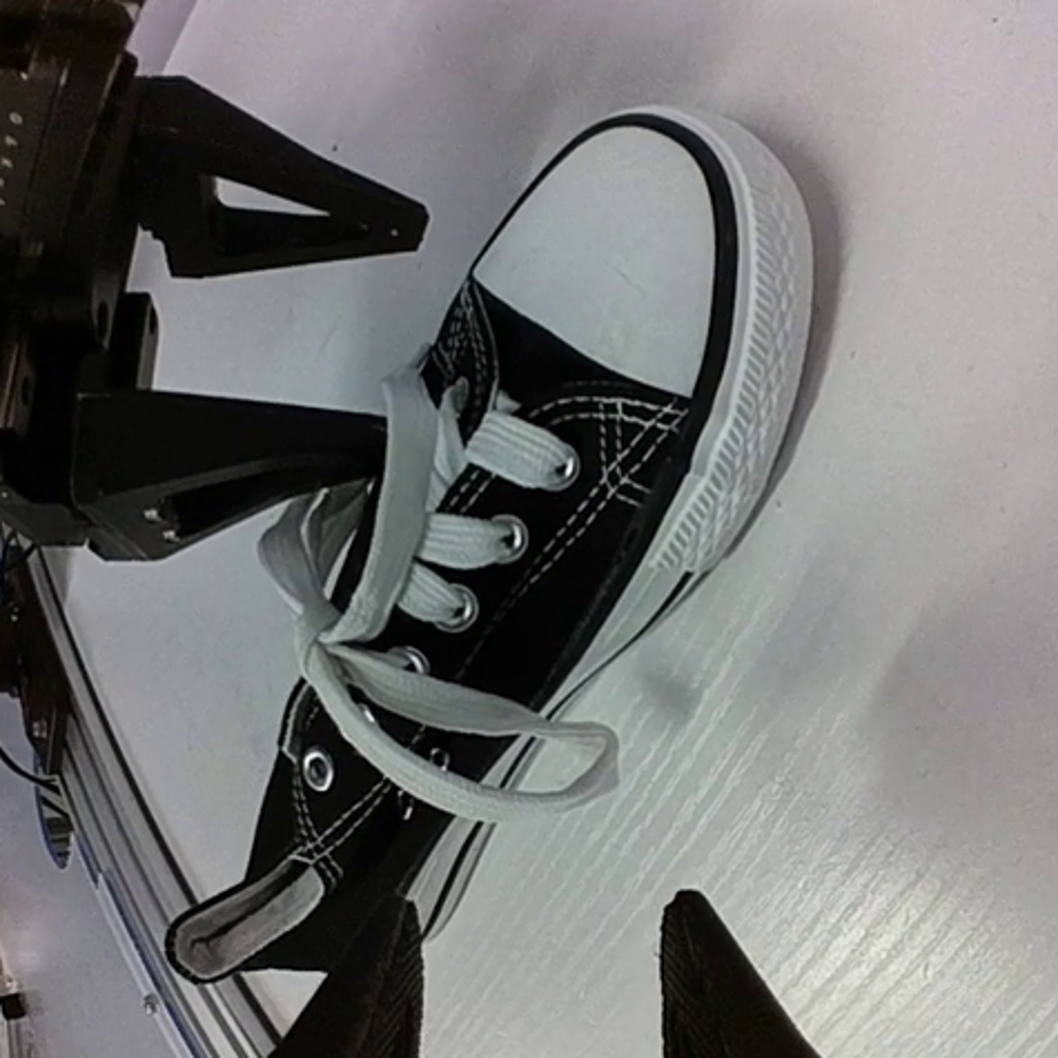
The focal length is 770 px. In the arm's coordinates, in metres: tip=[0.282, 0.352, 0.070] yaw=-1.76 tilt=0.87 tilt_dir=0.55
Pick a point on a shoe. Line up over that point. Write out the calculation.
Shoe: at (586, 428)
Spot straight below the gripper: (768, 814)
Offset right in the picture ≈ -0.015 m
Offset up in the picture ≈ 0.075 m
Picture right, in the arm's axes = (cos(yaw), sin(yaw)) = (cos(-1.76), sin(-1.76)) = (-0.188, -0.982)
Picture up, in the arm's axes = (-sin(yaw), cos(yaw)) = (0.982, -0.188)
Move = offset right × picture right + offset up × picture up = -0.015 × (-0.188, -0.982) + 0.075 × (0.982, -0.188) = (0.076, 0.001) m
New position = tip + move = (0.282, 0.352) + (0.076, 0.001) = (0.358, 0.353) m
Distance to move = √(0.076² + 0.001²) = 0.076 m
Lined up before moving (within 0.02 m)? 0.076 ≥ 0.02, so no
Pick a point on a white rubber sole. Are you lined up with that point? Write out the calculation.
White rubber sole: at (753, 402)
Spot straight below the gripper: (768, 814)
Offset right in the picture ≈ 0.010 m
Offset up in the picture ≈ 0.079 m
Picture right, in the arm's axes = (cos(yaw), sin(yaw)) = (cos(-1.76), sin(-1.76)) = (-0.188, -0.982)
Picture up, in the arm's axes = (-sin(yaw), cos(yaw)) = (0.982, -0.188)
Move = offset right × picture right + offset up × picture up = 0.010 × (-0.188, -0.982) + 0.079 × (0.982, -0.188) = (0.076, -0.025) m
New position = tip + move = (0.282, 0.352) + (0.076, -0.025) = (0.358, 0.327) m
Distance to move = √(0.076² + (-0.025)²) = 0.080 m
Lined up (within 0.02 m)? 0.080 ≥ 0.02, so no
